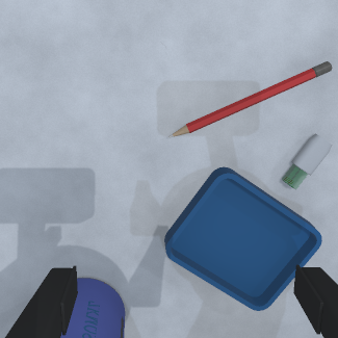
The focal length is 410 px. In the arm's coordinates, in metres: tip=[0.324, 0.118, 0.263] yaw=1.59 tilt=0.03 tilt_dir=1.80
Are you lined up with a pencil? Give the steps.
Pencil: pixel (255, 99)
Where the gripper would land: (156, 135)
Error right in the image ≈ 0.071 m
Error up in the image ≈ 0.028 m
Image right, in the arm's axes = (cos(yaw), sin(yaw)) = (cos(1.59), sin(1.59)) = (-0.019, 1.000)
Image up, in the arm's axes = (-sin(yaw), cos(yaw)) = (-1.000, -0.019)
Move = error right · image right + error up · image up = 0.071 · (-0.019, 1.000) + 0.028 · (-1.000, -0.019) = (-0.029, 0.070) m
Goal = tip + move = (0.324, 0.118) + (-0.029, 0.070) = (0.295, 0.188) m
Distance to move = √((-0.029)² + 0.070²) = 0.076 m
Lined up (within 0.02 m)? 0.076 ≥ 0.02, so no
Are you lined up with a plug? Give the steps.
Plug: pixel (307, 160)
Where the gripper would land: (156, 135)
Error right in the image ≈ 0.111 m
Error up in the image ≈ -0.017 m
Image right, in the arm's axes = (cos(yaw), sin(yaw)) = (cos(1.59), sin(1.59)) = (-0.019, 1.000)
Image up, in the arm's axes = (-sin(yaw), cos(yaw)) = (-1.000, -0.019)
Move = error right · image right + error up · image up = 0.111 · (-0.019, 1.000) + (-0.017) · (-1.000, -0.019) = (0.015, 0.111) m
Goal = tip + move = (0.324, 0.118) + (0.015, 0.111) = (0.339, 0.229) m
Distance to move = √(0.015² + 0.111²) = 0.112 m
Lined up (within 0.02 m)? 0.112 ≥ 0.02, so no
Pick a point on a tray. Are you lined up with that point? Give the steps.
Tray: pixel (241, 239)
Where the gripper would land: (156, 135)
Error right in the image ≈ 0.068 m
Error up in the image ≈ -0.085 m
Image right, in the arm's axes = (cos(yaw), sin(yaw)) = (cos(1.59), sin(1.59)) = (-0.019, 1.000)
Image up, in the arm's axes = (-sin(yaw), cos(yaw)) = (-1.000, -0.019)
Move = error right · image right + error up · image up = 0.068 · (-0.019, 1.000) + (-0.085) · (-1.000, -0.019) = (0.084, 0.070) m
Goal = tip + move = (0.324, 0.118) + (0.084, 0.070) = (0.408, 0.188) m
Distance to move = √(0.084² + 0.070²) = 0.109 m
Lined up (within 0.02 m)? 0.109 ≥ 0.02, so no
